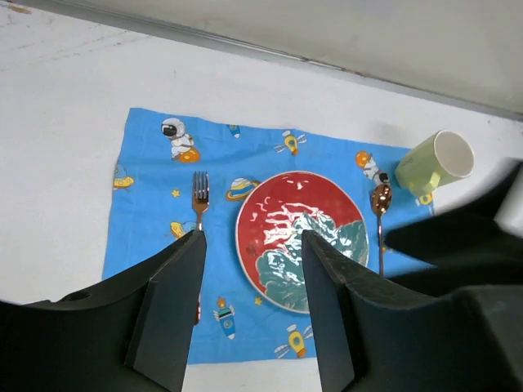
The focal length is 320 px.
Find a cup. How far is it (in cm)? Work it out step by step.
Pixel: (442, 161)
Opposite edges: (423, 142), (444, 184)
Apparent size = √((444 − 423)² + (184 − 142)²) = 47 px
Physical size ≈ 7.6 cm
Depth = focal length × physical size / apparent size = 320 × 7.6 / 47 = 51.7 cm
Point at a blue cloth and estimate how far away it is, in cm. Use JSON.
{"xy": [151, 211], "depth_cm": 44.1}
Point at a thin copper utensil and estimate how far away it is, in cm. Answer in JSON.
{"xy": [382, 195], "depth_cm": 55.9}
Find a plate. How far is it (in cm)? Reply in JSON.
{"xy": [295, 202], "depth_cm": 50.5}
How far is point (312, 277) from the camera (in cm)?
12.1
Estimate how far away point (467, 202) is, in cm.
24.5
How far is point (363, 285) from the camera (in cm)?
8.1
